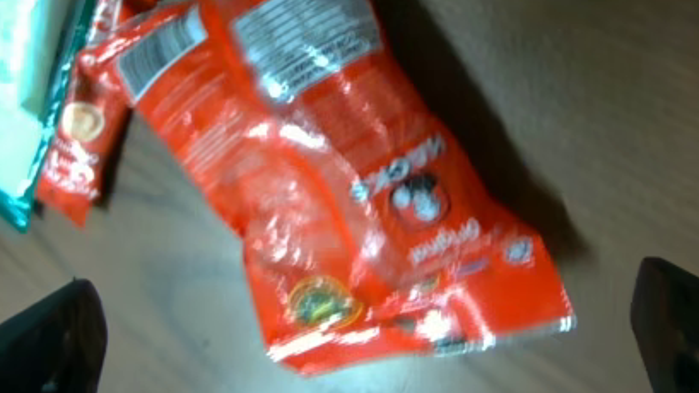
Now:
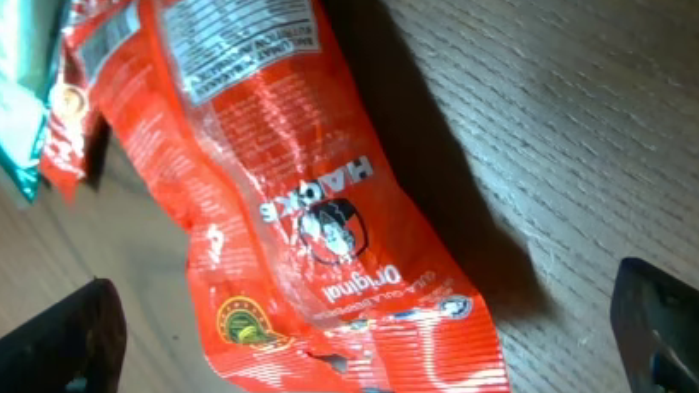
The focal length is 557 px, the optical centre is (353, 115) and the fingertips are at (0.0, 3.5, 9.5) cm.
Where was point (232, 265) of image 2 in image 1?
[306, 250]
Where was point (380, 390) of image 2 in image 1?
[453, 335]
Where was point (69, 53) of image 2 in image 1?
[83, 72]
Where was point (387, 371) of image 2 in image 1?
[459, 317]
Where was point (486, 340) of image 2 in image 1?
[546, 274]
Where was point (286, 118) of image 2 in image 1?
[371, 107]
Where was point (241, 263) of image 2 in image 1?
[318, 246]
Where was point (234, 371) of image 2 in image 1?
[301, 352]
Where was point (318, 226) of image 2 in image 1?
[408, 197]
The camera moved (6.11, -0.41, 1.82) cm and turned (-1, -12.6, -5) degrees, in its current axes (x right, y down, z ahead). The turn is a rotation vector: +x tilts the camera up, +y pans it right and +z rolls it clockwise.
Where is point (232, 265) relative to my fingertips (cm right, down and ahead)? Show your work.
In image 1: (306, 250)
Lens distortion: small
Corrected for the turn = (306, 250) rotated by (1, 12.6, 5) degrees = (418, 241)
Disparity in x = 418 - 232 = 186 px
Pixels from centre = 418 - 353 = 65 px
Depth = (focal length * move right - pixels from centre * move ahead) / disparity = (557 * 6.11 - 65 * 1.82) / 186 = (3403.27 - 118.3) / 186 = 3284.97 / 186 = 17.7 cm
Right of the camera = (x - centre x) * depth / focal length = (232 - 353) * 17.7 / 557 = -3.8 cm
Down from the camera = (y - centre y) * depth / focal length = (265 - 115) * 17.7 / 557 = 4.8 cm
From the fingertips = (right, down, depth) - fingertips = (-3.8, 4.8, 17.7) - (0.0, 3.5, 9.5) = (-3.8, 1.3, 8.2) cm
Is that point where the fingertips would close? no
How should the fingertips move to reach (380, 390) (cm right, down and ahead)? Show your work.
In image 1: (453, 335)
Lens distortion: small
Corrected for the turn = (453, 335) rotated by (1, 12.6, 5) degrees = (565, 351)
Disparity in x = 565 - 380 = 185 px
Pixels from centre = 565 - 353 = 212 px
Depth = (focal length * move right - pixels from centre * move ahead) / disparity = (557 * 6.11 - 212 * 1.82) / 185 = (3403.27 - 385.84) / 185 = 3017.43 / 185 = 16.3 cm
Right of the camera = (x - centre x) * depth / focal length = (380 - 353) * 16.3 / 557 = 0.8 cm
Down from the camera = (y - centre y) * depth / focal length = (390 - 115) * 16.3 / 557 = 8.0 cm
From the fingertips = (right, down, depth) - fingertips = (0.8, 8.0, 16.3) - (0.0, 3.5, 9.5) = (0.8, 4.5, 6.8) cm
Is that point where the fingertips would close? no
